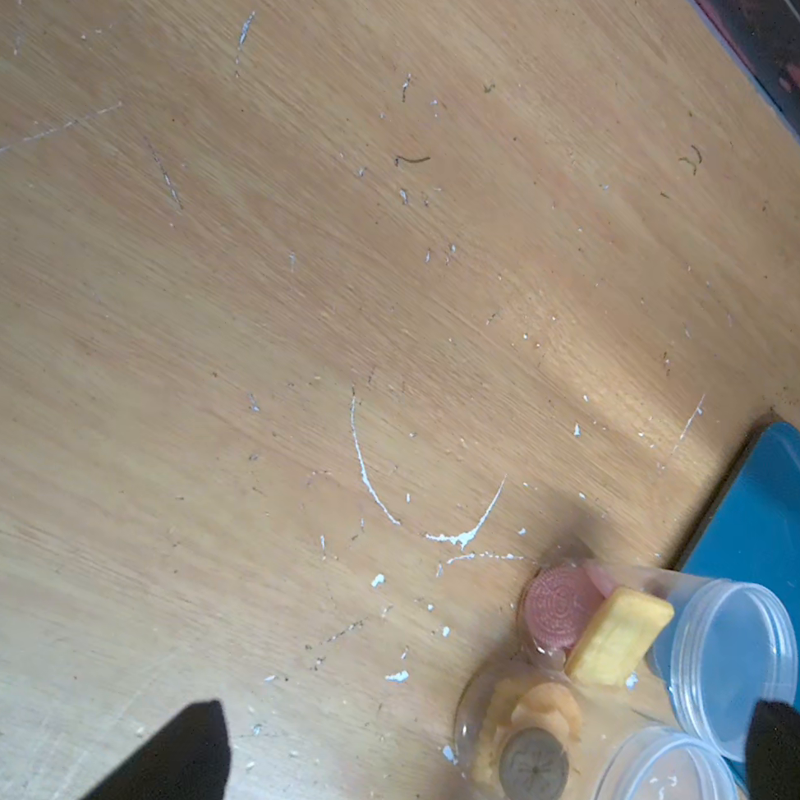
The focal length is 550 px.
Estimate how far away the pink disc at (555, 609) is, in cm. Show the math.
True size ≈ 4.5 cm
Edges: (535, 641), (582, 568)
Apparent size = sqrt((582 - 535)^2 + (641 - 568)^2) = 87 px
Depth = focal length * true size / apparent size = 550 * 4.5 / 87 = 28.4 cm
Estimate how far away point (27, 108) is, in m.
0.230
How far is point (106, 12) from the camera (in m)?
0.249
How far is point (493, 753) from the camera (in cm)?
26.3
